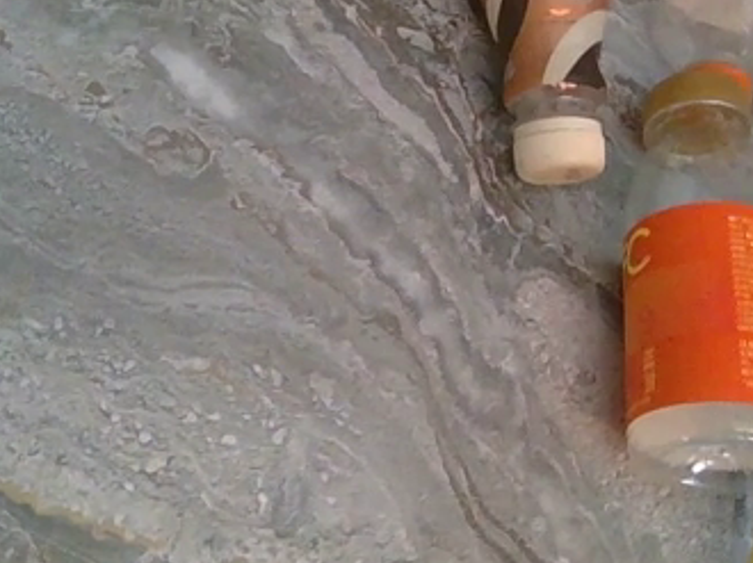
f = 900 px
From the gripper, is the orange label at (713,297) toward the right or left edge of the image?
Right

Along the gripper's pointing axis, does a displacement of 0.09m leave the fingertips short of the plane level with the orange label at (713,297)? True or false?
True

